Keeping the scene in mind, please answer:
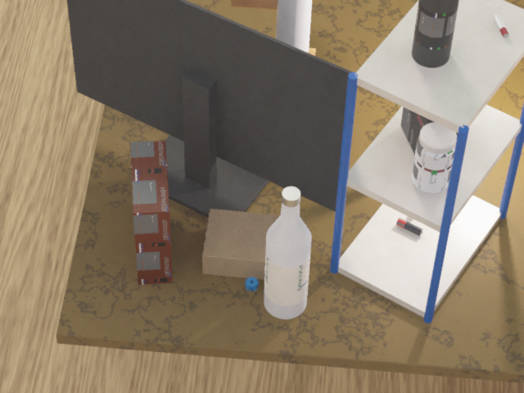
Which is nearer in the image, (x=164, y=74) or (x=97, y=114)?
(x=164, y=74)

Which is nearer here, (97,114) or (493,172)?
(493,172)

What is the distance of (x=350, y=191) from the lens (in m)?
2.793

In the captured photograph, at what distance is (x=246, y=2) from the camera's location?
2720 mm

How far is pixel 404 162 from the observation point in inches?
98.34

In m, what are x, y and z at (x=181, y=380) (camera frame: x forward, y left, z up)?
(3.613, 0.197, -0.448)

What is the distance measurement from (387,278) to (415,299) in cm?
6.4

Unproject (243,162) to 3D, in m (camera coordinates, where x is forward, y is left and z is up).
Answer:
(2.709, 0.034, 0.062)

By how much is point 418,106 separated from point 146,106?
0.675 metres

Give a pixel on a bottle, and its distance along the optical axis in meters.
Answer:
(287,259), 2.470 meters

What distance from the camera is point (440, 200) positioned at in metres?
2.447

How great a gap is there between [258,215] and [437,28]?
597 mm

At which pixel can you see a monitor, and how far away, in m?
(214, 99), 2.612 m

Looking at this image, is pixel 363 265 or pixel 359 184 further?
pixel 363 265

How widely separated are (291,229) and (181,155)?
45.8 centimetres

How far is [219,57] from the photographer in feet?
8.323

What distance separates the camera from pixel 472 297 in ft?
8.668

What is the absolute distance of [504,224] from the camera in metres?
2.749

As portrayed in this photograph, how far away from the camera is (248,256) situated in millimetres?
2621
